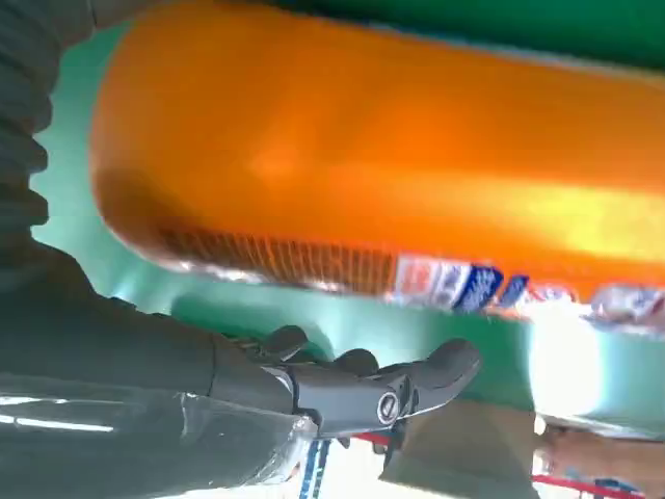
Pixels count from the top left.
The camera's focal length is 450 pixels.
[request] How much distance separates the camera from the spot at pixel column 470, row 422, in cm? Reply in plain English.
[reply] Measured from the camera, the spot at pixel column 470, row 422 is 70.5 cm away.
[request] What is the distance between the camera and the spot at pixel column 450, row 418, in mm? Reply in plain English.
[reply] Relative to the camera, the spot at pixel column 450, row 418 sits at a depth of 714 mm.
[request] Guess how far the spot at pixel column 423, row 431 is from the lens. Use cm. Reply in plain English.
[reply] From where the picture was taken, the spot at pixel column 423, row 431 is about 71.3 cm away.
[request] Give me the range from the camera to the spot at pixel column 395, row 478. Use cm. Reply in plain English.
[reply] The camera sees the spot at pixel column 395, row 478 at a depth of 55.6 cm.
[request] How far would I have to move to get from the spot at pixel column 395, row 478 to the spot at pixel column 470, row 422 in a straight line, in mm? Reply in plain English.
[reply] From the spot at pixel column 395, row 478 to the spot at pixel column 470, row 422 it is 206 mm.
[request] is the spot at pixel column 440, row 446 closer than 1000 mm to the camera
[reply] Yes.
